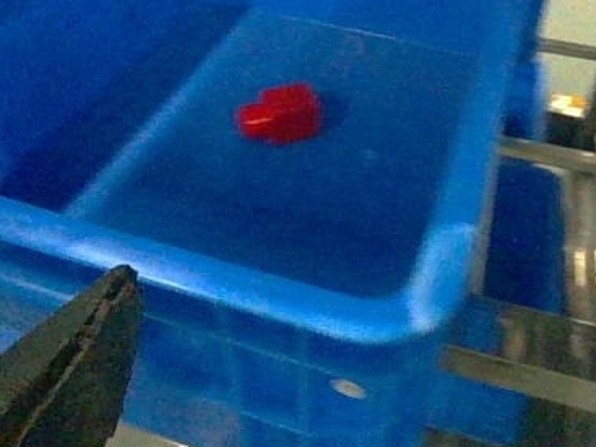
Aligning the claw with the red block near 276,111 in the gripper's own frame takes 73 mm left and 155 mm down.
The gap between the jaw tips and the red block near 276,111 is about 398 mm.
